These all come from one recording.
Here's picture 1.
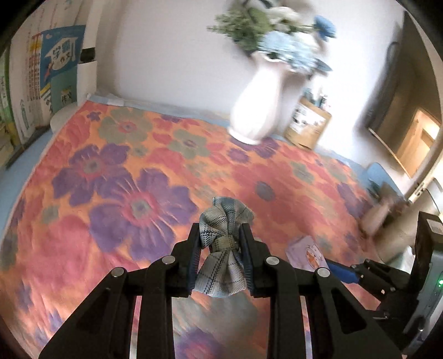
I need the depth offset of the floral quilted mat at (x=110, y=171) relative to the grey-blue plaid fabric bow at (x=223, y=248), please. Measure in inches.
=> 2.9 inches
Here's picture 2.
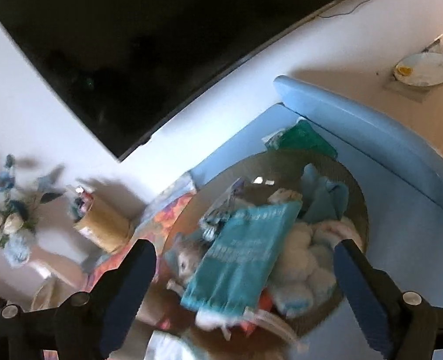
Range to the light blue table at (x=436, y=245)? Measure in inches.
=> 8.7 inches
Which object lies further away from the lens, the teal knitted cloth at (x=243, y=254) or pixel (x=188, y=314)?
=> pixel (x=188, y=314)
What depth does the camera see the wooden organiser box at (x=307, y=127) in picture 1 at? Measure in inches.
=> 13.8 inches
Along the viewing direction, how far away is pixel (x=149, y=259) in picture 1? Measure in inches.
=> 5.0 inches
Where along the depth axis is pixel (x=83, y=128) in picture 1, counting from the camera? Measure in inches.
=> 7.8 inches
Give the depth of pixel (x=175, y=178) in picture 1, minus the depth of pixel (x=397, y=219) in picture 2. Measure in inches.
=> -2.8 inches
